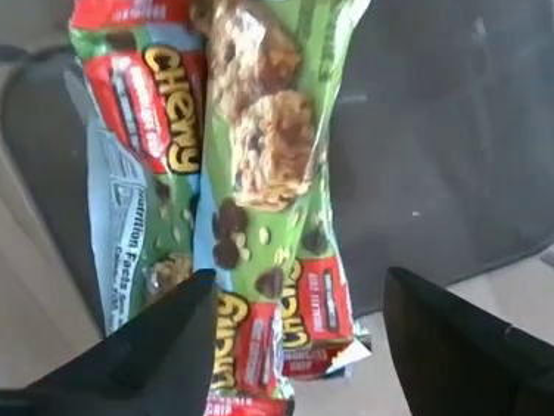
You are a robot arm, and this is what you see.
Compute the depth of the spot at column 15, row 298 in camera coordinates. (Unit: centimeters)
Close to 15.9 cm.
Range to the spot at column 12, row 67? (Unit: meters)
0.138 m, roughly.
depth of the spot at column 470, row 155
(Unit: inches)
6.5 in or so.
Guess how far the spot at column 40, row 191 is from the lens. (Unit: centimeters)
About 15.0 cm from the camera.
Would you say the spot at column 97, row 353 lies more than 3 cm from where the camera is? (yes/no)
Yes
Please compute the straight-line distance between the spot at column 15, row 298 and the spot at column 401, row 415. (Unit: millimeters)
That's roughly 151 mm.
